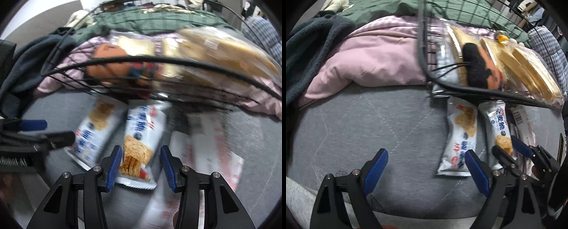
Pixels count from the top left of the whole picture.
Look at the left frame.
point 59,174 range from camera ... 13.0 cm
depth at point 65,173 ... 6.1 cm
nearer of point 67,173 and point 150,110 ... point 67,173
